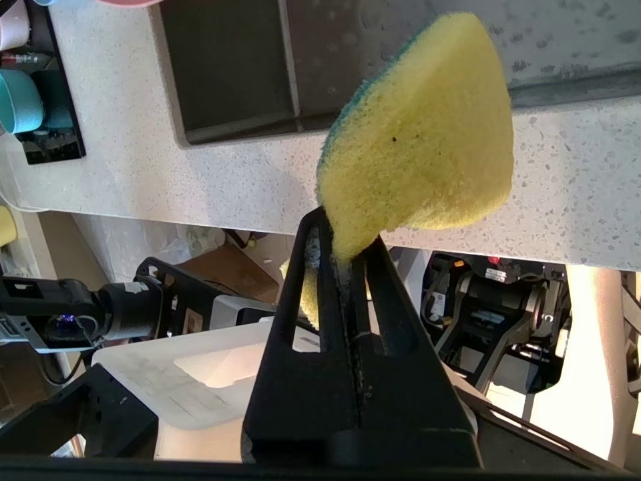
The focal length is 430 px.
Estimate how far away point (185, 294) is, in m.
0.66
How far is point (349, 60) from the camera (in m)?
0.58
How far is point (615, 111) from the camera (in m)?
0.24
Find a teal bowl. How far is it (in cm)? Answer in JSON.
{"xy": [16, 99], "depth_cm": 75.5}
